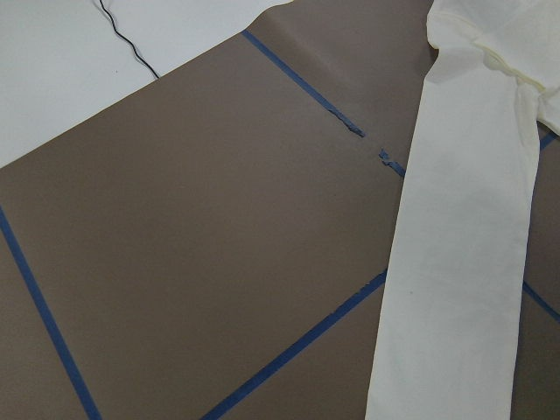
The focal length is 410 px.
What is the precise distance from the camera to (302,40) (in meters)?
0.583

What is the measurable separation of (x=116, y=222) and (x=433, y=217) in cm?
35.7

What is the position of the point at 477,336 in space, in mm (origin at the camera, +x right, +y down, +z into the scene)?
(188, 119, 388)

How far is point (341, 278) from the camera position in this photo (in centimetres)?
42.3

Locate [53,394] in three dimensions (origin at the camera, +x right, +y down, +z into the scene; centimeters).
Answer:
(-21.7, 17.4, 38.7)

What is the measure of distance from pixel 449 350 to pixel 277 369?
16.3cm

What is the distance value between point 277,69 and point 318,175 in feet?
0.590

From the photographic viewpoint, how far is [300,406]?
1.218ft

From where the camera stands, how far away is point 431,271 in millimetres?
420

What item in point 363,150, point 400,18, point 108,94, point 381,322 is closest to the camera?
point 381,322

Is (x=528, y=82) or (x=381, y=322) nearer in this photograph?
(x=381, y=322)

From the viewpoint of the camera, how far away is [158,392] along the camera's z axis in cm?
38.4

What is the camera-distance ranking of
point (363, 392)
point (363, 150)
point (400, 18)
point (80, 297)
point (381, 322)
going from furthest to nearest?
point (400, 18)
point (363, 150)
point (80, 297)
point (381, 322)
point (363, 392)

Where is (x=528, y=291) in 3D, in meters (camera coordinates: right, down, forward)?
(0.248, 0.079, 0.405)

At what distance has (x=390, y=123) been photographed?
508mm

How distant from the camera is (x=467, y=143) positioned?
48.8 cm

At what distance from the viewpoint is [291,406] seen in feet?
1.219

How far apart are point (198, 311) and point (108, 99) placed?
458 mm

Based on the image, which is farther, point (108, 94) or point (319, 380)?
point (108, 94)

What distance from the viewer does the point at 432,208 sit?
45.3 cm

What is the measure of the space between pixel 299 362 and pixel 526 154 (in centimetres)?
35.4

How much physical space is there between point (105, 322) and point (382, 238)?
303 mm

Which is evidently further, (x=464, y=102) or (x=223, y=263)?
(x=464, y=102)
